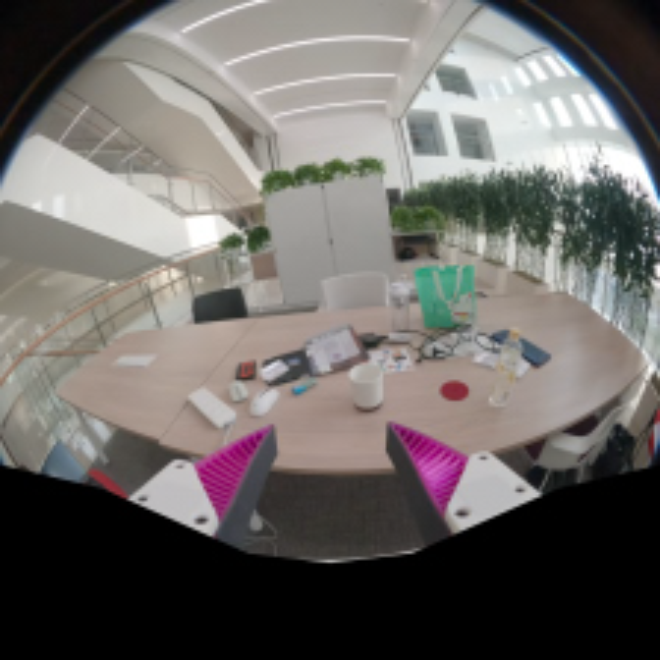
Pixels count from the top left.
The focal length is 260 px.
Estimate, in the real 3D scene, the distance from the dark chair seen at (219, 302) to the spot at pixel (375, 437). Roughly 5.5 feet in a straight line.
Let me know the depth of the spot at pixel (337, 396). 2.5 feet or so.
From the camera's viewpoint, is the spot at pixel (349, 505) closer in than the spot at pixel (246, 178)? yes
